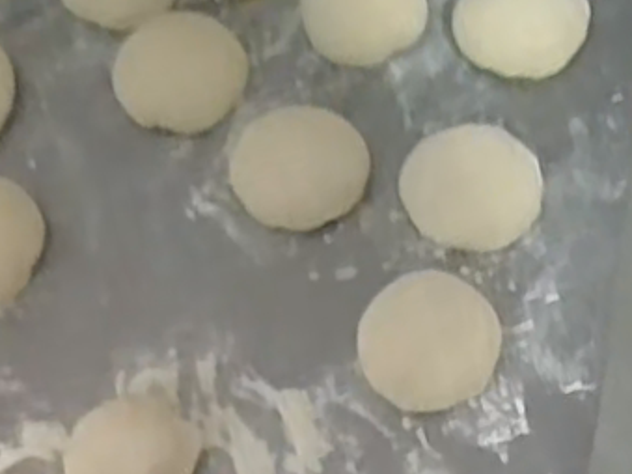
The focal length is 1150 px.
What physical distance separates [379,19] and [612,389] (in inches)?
30.61

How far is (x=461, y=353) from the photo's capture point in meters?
0.531

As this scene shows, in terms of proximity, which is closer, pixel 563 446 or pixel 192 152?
pixel 563 446

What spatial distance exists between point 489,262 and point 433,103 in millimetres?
100

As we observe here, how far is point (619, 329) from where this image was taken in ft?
4.264

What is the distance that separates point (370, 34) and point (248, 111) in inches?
3.05

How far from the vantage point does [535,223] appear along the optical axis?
1.888ft

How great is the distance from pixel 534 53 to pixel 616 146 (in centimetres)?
6.5

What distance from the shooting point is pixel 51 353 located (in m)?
0.593

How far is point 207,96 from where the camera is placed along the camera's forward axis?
62.8cm

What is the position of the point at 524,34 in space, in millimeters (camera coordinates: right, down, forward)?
(110, -107, 600)

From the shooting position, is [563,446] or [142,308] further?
[142,308]

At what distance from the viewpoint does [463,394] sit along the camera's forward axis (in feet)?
1.732

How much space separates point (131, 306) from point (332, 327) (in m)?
0.105

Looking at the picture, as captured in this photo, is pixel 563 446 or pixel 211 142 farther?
pixel 211 142

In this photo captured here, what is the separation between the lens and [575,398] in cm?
53.5

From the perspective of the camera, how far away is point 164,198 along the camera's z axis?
2.037 feet

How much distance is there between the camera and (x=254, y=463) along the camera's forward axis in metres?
0.544

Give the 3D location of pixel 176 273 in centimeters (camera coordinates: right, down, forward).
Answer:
(-7.1, 1.9, 60.3)

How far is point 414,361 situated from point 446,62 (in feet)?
0.609

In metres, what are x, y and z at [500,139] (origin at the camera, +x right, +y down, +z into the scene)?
(0.092, -0.049, 0.569)
